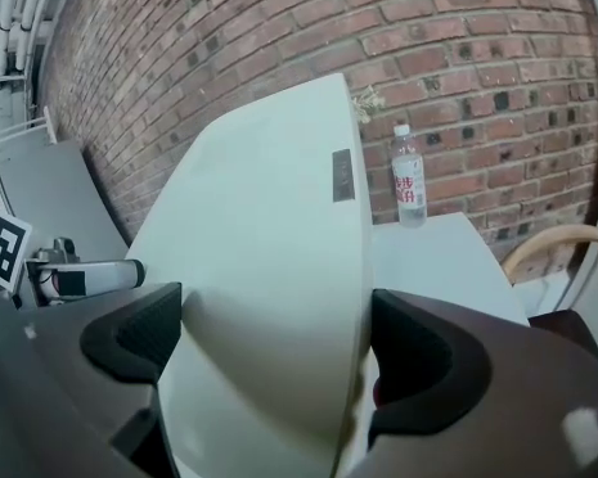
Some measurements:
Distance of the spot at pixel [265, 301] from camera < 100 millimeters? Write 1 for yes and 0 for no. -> 1
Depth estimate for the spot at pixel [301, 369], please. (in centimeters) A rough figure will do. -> Depth: 6 centimeters.
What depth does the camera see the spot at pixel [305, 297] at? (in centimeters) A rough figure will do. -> Its depth is about 7 centimeters.
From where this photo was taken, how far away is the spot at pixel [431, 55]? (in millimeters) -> I'd say 246 millimeters.
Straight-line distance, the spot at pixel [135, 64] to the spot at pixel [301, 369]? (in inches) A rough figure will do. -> About 36 inches apart.
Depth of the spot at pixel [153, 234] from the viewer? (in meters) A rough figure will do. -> The depth is 0.13 meters.
